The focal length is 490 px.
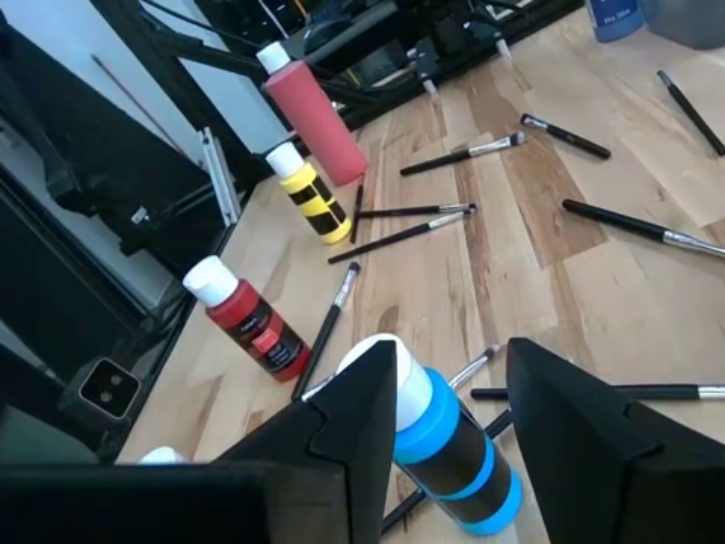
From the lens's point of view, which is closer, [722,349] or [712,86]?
[722,349]

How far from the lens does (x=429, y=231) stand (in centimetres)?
40.3

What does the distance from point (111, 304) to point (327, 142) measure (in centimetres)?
234.4

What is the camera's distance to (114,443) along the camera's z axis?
0.434m

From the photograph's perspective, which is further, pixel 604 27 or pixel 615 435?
pixel 604 27

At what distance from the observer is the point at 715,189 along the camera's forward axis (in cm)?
26.4

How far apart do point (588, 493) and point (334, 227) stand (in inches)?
16.47

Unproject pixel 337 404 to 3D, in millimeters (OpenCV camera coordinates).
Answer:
(-3, 20, 73)

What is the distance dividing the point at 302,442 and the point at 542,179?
0.351m

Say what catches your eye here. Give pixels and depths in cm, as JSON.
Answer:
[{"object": "scattered paintbrushes", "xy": [662, 231], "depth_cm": 25.5}]

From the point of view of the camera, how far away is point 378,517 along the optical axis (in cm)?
7.9

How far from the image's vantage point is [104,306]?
2.535m

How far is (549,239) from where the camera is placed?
1.031 ft

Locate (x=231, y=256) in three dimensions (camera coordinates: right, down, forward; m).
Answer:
(-0.157, -0.019, 0.615)

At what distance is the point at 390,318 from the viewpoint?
0.348m

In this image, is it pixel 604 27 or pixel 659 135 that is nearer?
pixel 659 135

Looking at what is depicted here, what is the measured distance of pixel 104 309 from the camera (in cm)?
253.2

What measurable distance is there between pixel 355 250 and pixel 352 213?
7.9 centimetres
